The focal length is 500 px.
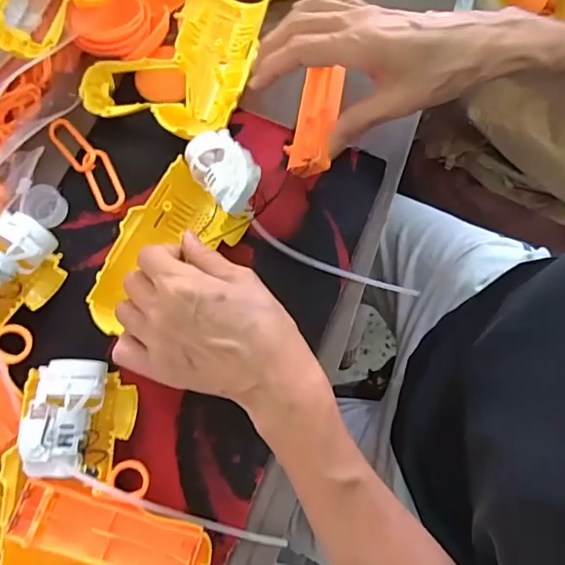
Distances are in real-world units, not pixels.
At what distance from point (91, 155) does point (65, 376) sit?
0.572 ft

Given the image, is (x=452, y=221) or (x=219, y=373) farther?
(x=452, y=221)

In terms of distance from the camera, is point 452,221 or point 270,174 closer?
point 270,174

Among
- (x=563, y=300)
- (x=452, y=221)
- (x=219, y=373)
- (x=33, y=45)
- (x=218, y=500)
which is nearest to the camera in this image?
(x=563, y=300)

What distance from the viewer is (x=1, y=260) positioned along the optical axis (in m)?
0.338

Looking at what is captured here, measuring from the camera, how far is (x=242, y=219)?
0.356 meters

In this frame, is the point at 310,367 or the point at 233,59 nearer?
the point at 310,367

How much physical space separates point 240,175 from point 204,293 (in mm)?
93

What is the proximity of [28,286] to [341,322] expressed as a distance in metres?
0.225

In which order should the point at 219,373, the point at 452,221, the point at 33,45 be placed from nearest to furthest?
the point at 219,373
the point at 33,45
the point at 452,221

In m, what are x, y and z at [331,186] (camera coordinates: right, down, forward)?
(0.040, -0.076, 0.393)

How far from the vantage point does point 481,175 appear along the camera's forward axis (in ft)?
2.239

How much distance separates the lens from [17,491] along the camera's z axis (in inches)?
12.20

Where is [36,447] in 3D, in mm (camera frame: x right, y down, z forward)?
(-148, 99, 309)

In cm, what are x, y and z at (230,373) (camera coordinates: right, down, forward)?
(-2.9, 5.2, 29.0)

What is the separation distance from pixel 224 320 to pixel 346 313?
11.3 centimetres

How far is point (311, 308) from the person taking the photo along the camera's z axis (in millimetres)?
367

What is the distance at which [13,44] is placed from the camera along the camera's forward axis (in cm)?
36.0

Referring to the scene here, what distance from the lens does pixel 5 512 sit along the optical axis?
0.308 meters

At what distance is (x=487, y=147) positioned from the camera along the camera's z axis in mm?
659

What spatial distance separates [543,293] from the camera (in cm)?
27.6

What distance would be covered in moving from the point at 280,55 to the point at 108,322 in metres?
0.205

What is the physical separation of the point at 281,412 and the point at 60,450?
0.140m
